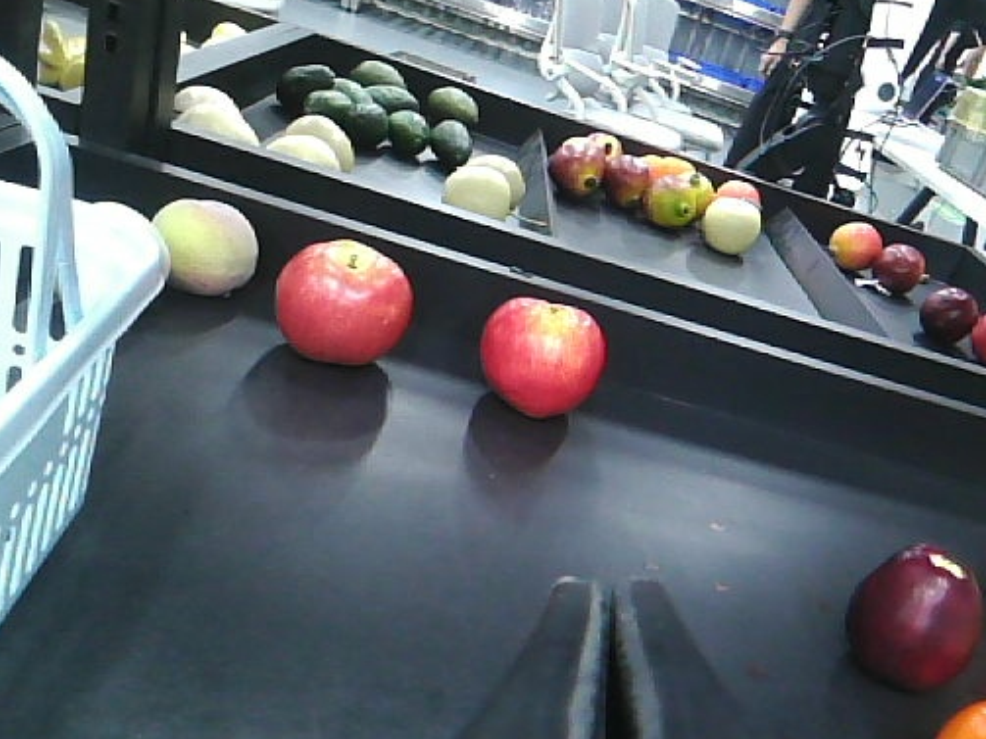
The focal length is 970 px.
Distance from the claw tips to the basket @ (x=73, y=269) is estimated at 0.33 metres.
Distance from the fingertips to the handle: 0.30 metres.
